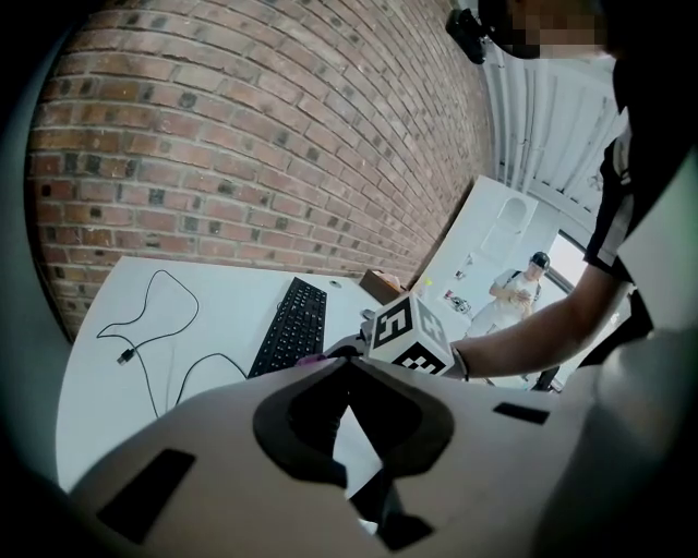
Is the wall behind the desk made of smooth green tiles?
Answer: No, it's made of reddish brick.
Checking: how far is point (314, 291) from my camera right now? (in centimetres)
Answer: 53.1 centimetres.
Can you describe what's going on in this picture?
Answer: A gripper camera looks over a white desk against a brick wall, with computer gear and a loose cable on it. Someone in dark clothing reaches in from the right, next to a cube with black and white markers. Another person in light clothes and a dark cap stands in the background.
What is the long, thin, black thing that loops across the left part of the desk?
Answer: A cable with a plug on its end.
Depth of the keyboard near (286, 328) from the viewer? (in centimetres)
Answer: 33.1 centimetres.
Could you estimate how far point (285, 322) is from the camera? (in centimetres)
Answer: 34.8 centimetres.
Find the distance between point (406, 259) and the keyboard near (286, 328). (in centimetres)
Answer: 108.4 centimetres.
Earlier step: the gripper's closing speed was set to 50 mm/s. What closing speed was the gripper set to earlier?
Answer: 50 mm/s.
